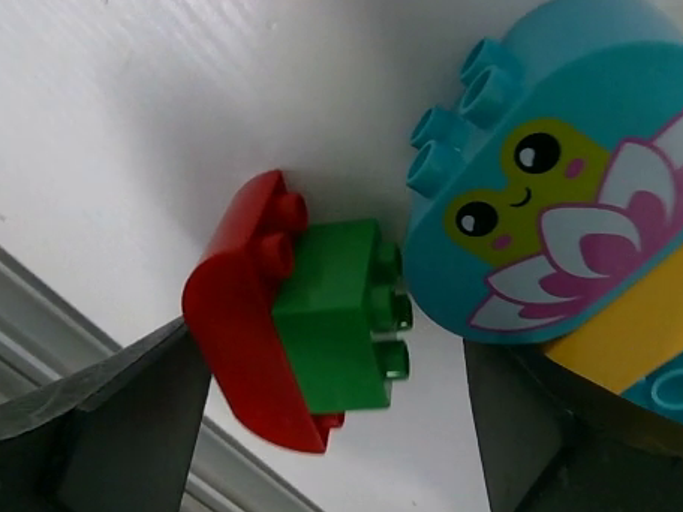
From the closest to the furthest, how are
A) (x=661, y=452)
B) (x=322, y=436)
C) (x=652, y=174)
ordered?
(x=661, y=452)
(x=652, y=174)
(x=322, y=436)

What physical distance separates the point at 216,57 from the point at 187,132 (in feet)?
0.063

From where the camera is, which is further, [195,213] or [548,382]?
[195,213]

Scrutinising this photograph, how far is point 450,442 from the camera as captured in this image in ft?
0.603

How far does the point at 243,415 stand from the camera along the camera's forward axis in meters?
0.139

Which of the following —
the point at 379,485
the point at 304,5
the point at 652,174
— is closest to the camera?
the point at 652,174

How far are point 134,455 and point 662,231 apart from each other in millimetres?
96

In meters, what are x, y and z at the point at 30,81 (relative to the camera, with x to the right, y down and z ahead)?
(-0.068, -0.038, 0.129)

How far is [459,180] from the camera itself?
9.5cm

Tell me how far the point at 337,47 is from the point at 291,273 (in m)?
0.047

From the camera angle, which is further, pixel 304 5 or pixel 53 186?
pixel 53 186

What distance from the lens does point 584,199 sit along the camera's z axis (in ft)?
0.305

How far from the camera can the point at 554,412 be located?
0.273 ft

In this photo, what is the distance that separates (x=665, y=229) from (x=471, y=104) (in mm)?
38

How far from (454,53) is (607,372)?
0.070 m

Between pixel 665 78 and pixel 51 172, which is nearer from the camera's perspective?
pixel 665 78

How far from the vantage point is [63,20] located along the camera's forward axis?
120 millimetres

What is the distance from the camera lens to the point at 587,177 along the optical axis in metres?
0.091

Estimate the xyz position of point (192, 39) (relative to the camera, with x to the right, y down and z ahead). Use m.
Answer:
(-0.030, -0.044, 0.118)

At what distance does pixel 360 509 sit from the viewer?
0.214m

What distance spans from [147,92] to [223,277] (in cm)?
4.5

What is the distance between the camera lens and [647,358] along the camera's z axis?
113mm

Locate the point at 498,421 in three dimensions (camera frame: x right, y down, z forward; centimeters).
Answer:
(3.0, 3.1, 11.0)
